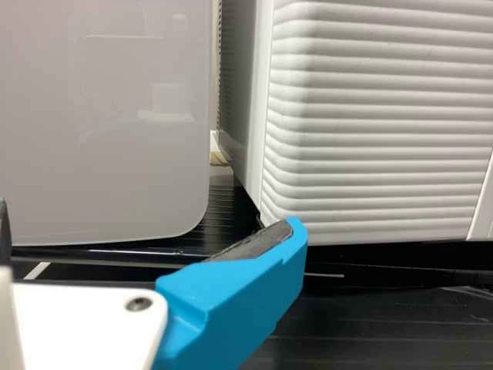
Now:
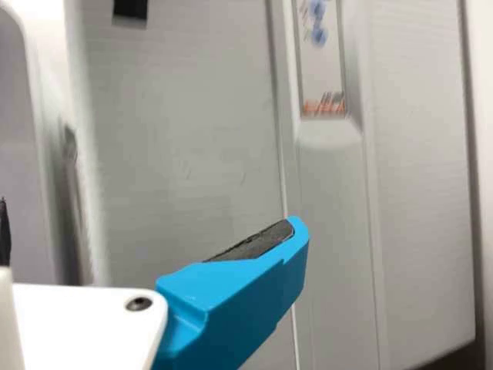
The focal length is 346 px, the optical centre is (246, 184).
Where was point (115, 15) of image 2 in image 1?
out of view
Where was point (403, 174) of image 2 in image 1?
out of view
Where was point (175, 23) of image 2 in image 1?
out of view
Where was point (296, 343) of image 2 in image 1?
out of view
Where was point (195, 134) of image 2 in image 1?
out of view
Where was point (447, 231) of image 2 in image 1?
out of view
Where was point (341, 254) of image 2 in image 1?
out of view
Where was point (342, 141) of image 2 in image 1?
out of view
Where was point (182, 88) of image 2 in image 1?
out of view
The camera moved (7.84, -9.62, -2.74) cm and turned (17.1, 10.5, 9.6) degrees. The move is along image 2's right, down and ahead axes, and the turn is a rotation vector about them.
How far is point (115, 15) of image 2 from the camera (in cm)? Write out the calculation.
In image 1: out of view, so can't triangulate
Estimated depth ≈ 17.3 cm
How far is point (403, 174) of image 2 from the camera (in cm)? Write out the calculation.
In image 1: out of view, so can't triangulate
Estimated depth ≈ 22.1 cm
